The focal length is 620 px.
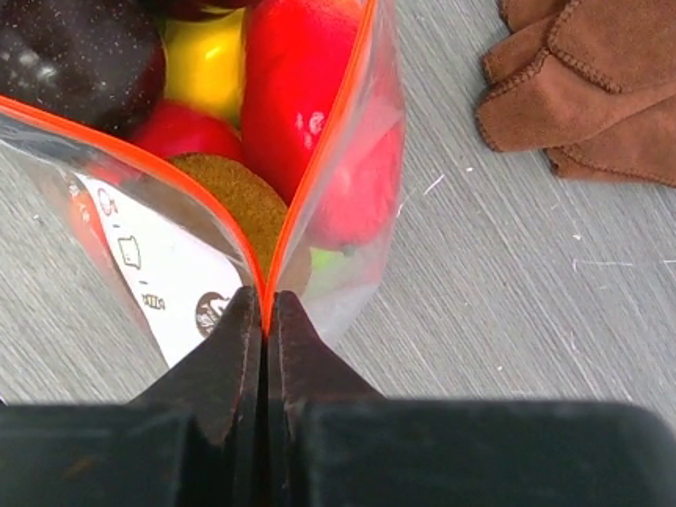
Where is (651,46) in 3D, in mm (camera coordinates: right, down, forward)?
(173, -115, 354)

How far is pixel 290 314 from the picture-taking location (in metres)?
0.122

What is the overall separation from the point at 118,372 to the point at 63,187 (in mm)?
104

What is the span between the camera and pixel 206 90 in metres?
0.230

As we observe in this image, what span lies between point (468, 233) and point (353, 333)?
9.3 centimetres

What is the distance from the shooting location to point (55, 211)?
1.012 feet

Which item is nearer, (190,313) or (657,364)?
(190,313)

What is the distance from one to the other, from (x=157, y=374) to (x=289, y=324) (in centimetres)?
24.1

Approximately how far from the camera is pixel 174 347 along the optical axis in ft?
0.558

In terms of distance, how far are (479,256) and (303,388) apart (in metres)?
0.315

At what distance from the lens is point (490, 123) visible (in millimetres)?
362

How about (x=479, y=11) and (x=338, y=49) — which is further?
(x=479, y=11)

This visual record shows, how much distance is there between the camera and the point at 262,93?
221 mm

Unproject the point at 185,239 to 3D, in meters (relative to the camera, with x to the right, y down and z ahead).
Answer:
(-0.040, -0.004, 0.160)

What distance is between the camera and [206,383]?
0.086 m

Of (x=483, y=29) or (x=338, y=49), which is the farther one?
(x=483, y=29)

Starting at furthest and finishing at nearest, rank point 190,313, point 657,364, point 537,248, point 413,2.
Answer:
point 657,364 → point 537,248 → point 413,2 → point 190,313

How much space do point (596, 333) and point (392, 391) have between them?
14.4cm

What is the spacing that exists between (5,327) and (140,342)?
0.230 ft

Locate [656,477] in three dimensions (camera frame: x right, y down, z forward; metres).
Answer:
(0.017, 0.012, 0.034)

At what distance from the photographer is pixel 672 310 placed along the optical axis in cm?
43.7

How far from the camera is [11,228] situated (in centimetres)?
30.3

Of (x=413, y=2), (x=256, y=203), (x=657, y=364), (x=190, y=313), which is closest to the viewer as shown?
(x=190, y=313)
